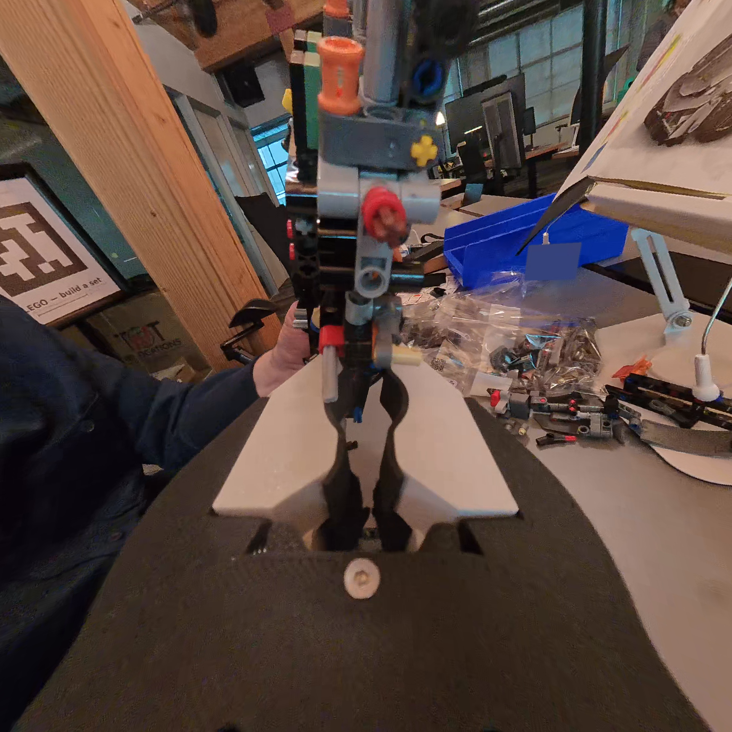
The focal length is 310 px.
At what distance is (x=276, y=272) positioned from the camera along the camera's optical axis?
4.776 meters

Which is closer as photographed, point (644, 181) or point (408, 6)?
point (408, 6)

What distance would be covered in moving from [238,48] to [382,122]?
19.449 ft

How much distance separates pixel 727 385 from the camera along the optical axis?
0.889ft

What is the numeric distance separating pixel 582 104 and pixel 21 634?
1399 mm

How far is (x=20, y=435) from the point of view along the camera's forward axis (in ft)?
0.894

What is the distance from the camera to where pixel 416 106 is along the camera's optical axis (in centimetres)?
6.2

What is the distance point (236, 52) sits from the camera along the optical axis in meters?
4.049

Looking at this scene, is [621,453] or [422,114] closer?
[422,114]

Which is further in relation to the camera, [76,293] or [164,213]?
[76,293]

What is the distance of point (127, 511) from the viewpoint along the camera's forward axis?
34.7cm

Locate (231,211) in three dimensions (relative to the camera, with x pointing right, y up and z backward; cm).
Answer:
(-180.1, 208.3, -412.8)

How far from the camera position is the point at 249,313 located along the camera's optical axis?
0.698 m

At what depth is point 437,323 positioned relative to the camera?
0.470 meters

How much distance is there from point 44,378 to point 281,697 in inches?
16.26

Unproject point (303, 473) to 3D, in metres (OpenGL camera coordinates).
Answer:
(-0.014, -0.025, -0.070)

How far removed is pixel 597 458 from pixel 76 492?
19.57 inches
